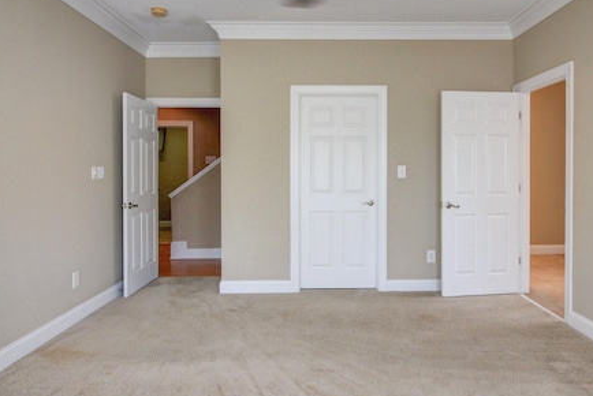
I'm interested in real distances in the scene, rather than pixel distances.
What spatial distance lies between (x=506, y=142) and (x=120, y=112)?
3.82 m

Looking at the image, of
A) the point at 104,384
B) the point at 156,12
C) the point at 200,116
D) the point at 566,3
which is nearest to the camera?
the point at 104,384

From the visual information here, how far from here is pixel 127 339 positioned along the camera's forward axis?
130 inches

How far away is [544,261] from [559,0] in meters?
3.68

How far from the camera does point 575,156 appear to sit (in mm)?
3268

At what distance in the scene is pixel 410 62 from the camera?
14.4ft

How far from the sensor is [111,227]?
4.38 m

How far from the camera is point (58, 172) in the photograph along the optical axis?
3.49 meters

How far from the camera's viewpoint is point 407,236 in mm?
4415

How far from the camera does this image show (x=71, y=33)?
367cm

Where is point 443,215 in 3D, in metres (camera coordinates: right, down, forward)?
(1.41, 0.16, 4.15)

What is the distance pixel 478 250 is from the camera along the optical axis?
4.17m

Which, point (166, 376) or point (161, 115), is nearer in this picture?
point (166, 376)

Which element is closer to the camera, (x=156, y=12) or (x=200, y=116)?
(x=156, y=12)

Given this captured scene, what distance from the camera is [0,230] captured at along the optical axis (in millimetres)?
2843

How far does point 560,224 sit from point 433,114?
3.46 m

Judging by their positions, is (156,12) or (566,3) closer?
(566,3)

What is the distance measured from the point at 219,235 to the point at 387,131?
3.19 meters

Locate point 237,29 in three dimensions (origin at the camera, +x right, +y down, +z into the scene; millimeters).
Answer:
(-565, -1633, 4355)

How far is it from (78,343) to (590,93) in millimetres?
4084

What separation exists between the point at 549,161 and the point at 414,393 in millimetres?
5404

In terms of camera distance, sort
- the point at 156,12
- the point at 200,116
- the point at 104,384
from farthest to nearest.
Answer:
1. the point at 200,116
2. the point at 156,12
3. the point at 104,384

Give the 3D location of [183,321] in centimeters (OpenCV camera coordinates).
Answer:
(-92, 102, 368)
